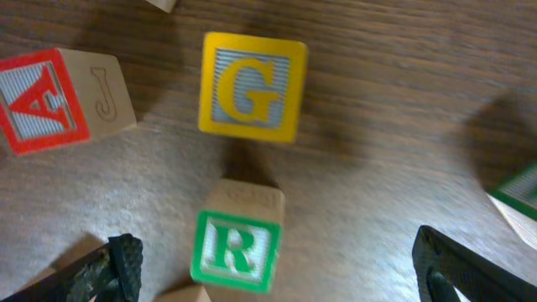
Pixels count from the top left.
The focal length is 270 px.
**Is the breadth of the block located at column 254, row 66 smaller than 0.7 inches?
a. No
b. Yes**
a. No

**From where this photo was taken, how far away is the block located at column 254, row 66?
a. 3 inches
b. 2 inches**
a. 3 inches

